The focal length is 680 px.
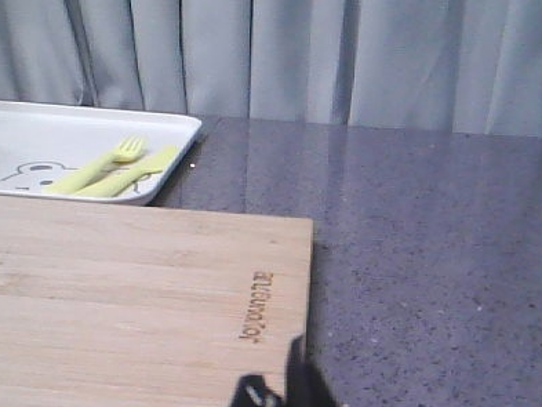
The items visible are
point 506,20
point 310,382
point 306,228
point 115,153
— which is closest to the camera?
point 310,382

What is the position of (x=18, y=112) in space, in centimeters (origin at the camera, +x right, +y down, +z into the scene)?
(-26.2, -9.4, 71.3)

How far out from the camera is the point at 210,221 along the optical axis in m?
0.415

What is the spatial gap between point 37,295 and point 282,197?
24.0cm

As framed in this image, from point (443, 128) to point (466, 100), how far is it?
45 mm

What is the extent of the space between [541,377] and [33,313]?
0.229 metres

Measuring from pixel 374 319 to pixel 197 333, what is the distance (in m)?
0.101

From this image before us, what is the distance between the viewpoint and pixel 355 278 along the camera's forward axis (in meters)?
0.392

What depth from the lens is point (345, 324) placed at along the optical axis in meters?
0.339

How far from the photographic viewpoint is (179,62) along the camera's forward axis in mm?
748

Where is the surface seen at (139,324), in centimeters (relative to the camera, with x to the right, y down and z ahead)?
(-5.7, 5.3, 29.5)

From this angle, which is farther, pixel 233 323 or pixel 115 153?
pixel 115 153

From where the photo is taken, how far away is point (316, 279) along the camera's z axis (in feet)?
1.270

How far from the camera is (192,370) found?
265 mm

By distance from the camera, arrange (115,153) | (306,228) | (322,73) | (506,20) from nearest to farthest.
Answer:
(306,228) < (115,153) < (506,20) < (322,73)

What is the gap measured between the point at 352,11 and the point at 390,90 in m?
0.092

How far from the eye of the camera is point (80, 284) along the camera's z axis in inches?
12.93

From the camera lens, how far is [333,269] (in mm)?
400

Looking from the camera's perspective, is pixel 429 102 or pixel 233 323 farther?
pixel 429 102

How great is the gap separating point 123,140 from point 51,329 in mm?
374

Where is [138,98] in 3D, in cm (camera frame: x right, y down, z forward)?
(-14.7, -11.6, 76.1)

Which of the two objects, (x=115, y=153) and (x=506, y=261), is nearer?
(x=506, y=261)

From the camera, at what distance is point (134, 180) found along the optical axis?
0.521m
